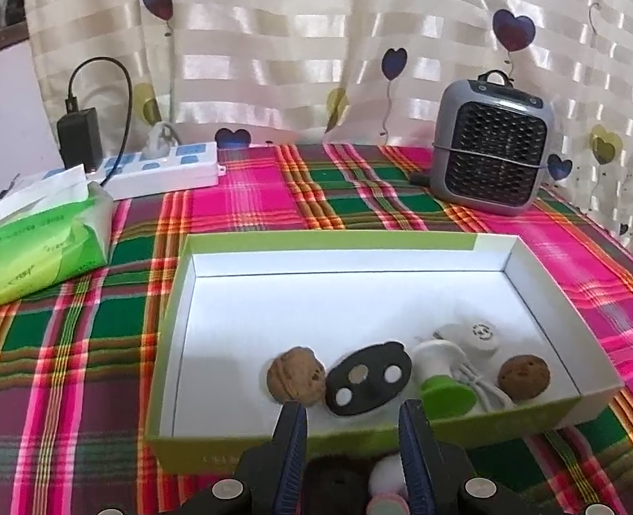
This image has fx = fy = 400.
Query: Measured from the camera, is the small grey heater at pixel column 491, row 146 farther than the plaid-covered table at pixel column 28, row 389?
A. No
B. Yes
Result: B. Yes
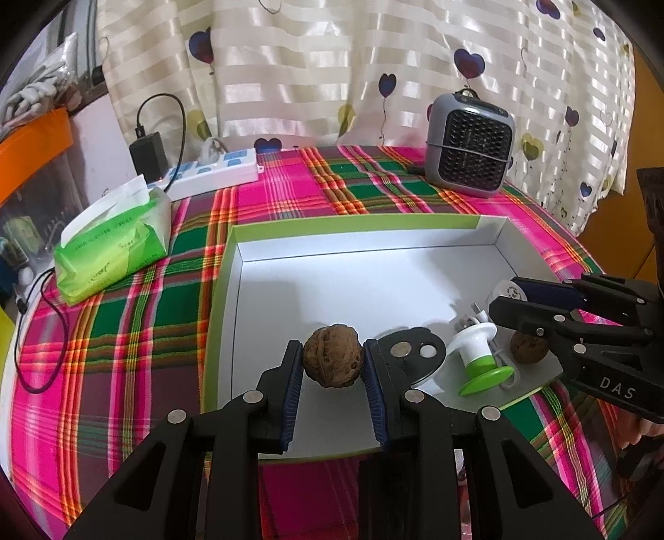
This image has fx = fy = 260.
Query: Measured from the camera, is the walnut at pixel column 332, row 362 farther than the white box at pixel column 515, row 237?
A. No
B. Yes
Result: A. No
